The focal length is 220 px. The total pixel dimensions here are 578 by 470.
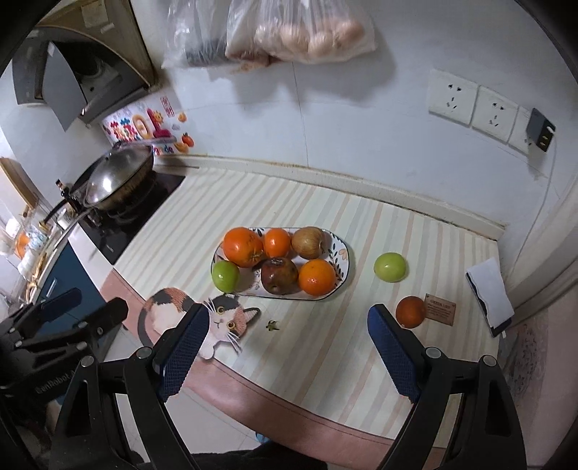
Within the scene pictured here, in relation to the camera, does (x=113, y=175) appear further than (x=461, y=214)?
Yes

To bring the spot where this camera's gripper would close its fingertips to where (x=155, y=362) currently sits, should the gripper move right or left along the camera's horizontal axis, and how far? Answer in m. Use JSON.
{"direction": "left", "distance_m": 0.052}

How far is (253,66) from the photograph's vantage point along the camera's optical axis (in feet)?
1.068

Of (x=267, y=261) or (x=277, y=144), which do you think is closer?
(x=267, y=261)

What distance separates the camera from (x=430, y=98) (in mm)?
268

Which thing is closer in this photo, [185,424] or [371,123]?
[371,123]

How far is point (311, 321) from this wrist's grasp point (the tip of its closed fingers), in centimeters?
27.0

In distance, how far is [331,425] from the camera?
26.5 centimetres

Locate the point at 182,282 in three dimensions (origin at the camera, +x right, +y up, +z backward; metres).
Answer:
(-0.238, -0.085, -0.467)

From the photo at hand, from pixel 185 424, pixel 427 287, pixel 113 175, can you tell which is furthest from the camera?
pixel 185 424

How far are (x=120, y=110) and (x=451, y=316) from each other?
1.329 meters

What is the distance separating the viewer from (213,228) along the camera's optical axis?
54.8 centimetres

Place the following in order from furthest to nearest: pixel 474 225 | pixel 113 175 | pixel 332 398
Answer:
pixel 113 175 > pixel 474 225 > pixel 332 398

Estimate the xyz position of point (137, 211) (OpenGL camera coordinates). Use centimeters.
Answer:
(-51.3, 11.6, -63.3)

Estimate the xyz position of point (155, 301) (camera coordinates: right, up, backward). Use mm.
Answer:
(-310, -131, -448)

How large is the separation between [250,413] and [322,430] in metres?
0.122

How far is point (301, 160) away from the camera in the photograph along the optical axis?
548 millimetres

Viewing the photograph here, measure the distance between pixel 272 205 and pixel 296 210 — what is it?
6.7 centimetres

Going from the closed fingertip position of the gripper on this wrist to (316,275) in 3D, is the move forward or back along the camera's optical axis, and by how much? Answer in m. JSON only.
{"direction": "forward", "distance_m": 0.235}

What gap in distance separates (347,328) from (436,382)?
0.325m

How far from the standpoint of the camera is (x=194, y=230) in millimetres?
556

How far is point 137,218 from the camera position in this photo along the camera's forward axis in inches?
25.21

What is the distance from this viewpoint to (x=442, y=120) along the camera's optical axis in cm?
28.9

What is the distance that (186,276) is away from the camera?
18.70 inches

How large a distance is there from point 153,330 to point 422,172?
68.4 centimetres

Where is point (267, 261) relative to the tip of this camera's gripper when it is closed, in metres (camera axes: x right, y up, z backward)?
(-0.036, 0.008, -0.256)

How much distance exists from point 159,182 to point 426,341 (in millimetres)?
960
